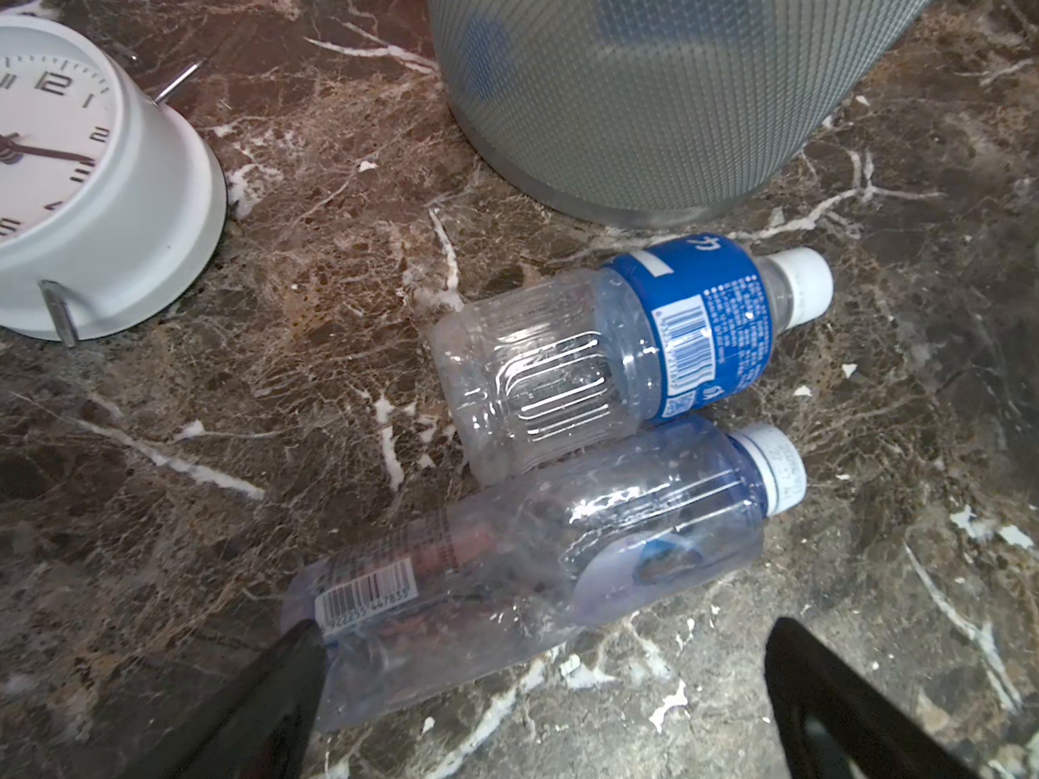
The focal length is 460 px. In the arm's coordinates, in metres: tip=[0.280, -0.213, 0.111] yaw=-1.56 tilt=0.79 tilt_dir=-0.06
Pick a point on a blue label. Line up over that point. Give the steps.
Blue label: pixel (697, 281)
Where the gripper would land: (525, 612)
Offset right in the picture ~ 0.058 m
Offset up in the picture ~ 0.100 m
Picture right, in the arm's axes = (cos(yaw), sin(yaw)) = (cos(-1.56), sin(-1.56)) = (0.011, -1.000)
Picture up, in the arm's axes = (-sin(yaw), cos(yaw)) = (1.000, 0.011)
Move = offset right * picture right + offset up * picture up = 0.058 * (0.011, -1.000) + 0.100 * (1.000, 0.011) = (0.101, -0.057) m
Goal = tip + move = (0.280, -0.213) + (0.101, -0.057) = (0.381, -0.270) m
Distance to move = sqrt(0.101**2 + (-0.057)**2) = 0.116 m
Lined up before moving (within 0.02 m)? 0.116 >= 0.02, so no
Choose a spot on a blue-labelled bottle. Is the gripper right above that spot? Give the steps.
Blue-labelled bottle: pixel (570, 360)
Where the gripper would land: (525, 612)
Offset right in the picture ~ 0.014 m
Offset up in the picture ~ 0.074 m
Picture right, in the arm's axes = (cos(yaw), sin(yaw)) = (cos(-1.56), sin(-1.56)) = (0.011, -1.000)
Picture up, in the arm's axes = (-sin(yaw), cos(yaw)) = (1.000, 0.011)
Move = offset right * picture right + offset up * picture up = 0.014 * (0.011, -1.000) + 0.074 * (1.000, 0.011) = (0.074, -0.013) m
Goal = tip + move = (0.280, -0.213) + (0.074, -0.013) = (0.354, -0.226) m
Distance to move = sqrt(0.074**2 + (-0.013)**2) = 0.075 m
Lined up (within 0.02 m)? 0.075 >= 0.02, so no
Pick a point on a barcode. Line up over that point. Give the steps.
Barcode: pixel (683, 324)
Where the gripper would land: (525, 612)
Offset right in the picture ~ 0.053 m
Offset up in the picture ~ 0.085 m
Picture right, in the arm's axes = (cos(yaw), sin(yaw)) = (cos(-1.56), sin(-1.56)) = (0.011, -1.000)
Picture up, in the arm's axes = (-sin(yaw), cos(yaw)) = (1.000, 0.011)
Move = offset right * picture right + offset up * picture up = 0.053 * (0.011, -1.000) + 0.085 * (1.000, 0.011) = (0.086, -0.052) m
Goal = tip + move = (0.280, -0.213) + (0.086, -0.052) = (0.366, -0.265) m
Distance to move = sqrt(0.086**2 + (-0.052)**2) = 0.100 m
Lined up before moving (within 0.02 m)? 0.100 >= 0.02, so no
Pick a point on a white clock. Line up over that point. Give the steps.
White clock: pixel (63, 185)
Where the gripper would land: (525, 612)
Offset right in the picture ~ -0.176 m
Offset up in the picture ~ 0.140 m
Picture right, in the arm's axes = (cos(yaw), sin(yaw)) = (cos(-1.56), sin(-1.56)) = (0.011, -1.000)
Picture up, in the arm's axes = (-sin(yaw), cos(yaw)) = (1.000, 0.011)
Move = offset right * picture right + offset up * picture up = -0.176 * (0.011, -1.000) + 0.140 * (1.000, 0.011) = (0.138, 0.178) m
Goal = tip + move = (0.280, -0.213) + (0.138, 0.178) = (0.418, -0.035) m
Distance to move = sqrt(0.138**2 + 0.178**2) = 0.225 m
Lined up before moving (within 0.02 m)? 0.225 >= 0.02, so no
